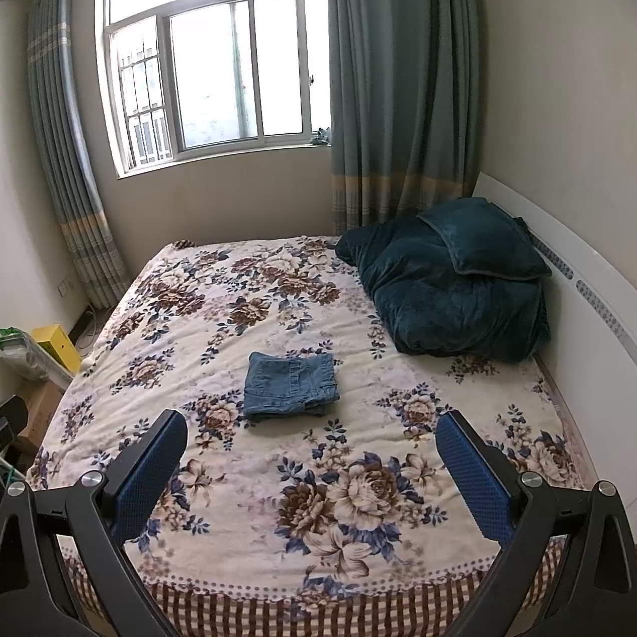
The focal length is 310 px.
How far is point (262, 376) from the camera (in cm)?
91.8
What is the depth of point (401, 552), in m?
0.547
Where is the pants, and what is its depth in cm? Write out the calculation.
Pixel: (290, 384)
Endpoints: (244, 385), (337, 385)
Size in pixels = 337 − 244 = 93 px
Real size ≈ 27.2 cm
Distance from the camera = focal length × real size ÷ size in pixels = 310 × 27.2 ÷ 93 = 90.7 cm
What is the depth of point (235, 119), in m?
1.543
